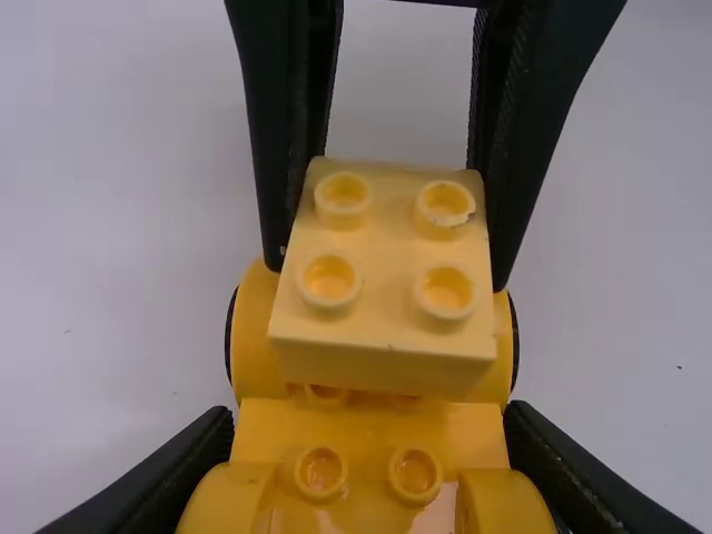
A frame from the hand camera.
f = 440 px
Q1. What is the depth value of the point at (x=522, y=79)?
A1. 6.4 centimetres

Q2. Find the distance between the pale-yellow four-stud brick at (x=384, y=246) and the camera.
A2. 7.3 centimetres

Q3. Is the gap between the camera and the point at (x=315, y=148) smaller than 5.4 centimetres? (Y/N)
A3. N

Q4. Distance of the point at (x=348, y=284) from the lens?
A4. 6.8 centimetres

